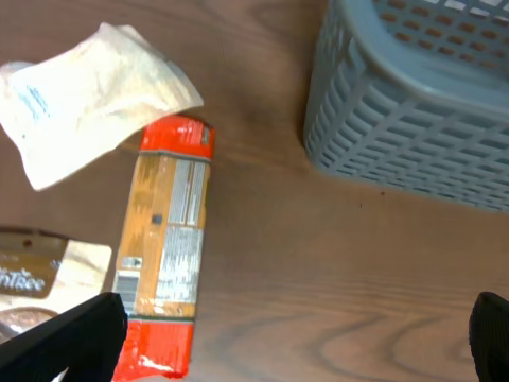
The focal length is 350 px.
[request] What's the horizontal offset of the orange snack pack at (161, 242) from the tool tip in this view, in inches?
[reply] 5.4 inches to the left
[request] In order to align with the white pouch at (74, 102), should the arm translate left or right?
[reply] Left
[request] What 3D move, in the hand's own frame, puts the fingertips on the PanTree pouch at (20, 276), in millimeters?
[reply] 257 millimeters to the left, 146 millimeters down and 188 millimeters forward
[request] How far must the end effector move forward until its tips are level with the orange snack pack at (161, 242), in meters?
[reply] 0.238 meters
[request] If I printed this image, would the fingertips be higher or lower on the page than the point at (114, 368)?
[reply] Higher
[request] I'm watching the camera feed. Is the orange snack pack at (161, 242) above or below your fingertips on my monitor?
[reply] Above
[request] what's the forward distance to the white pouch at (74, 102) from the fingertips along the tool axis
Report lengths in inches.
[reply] 12.4 inches
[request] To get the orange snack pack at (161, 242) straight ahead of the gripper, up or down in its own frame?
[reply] Down
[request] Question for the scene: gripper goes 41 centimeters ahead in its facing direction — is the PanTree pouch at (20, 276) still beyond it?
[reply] Nope
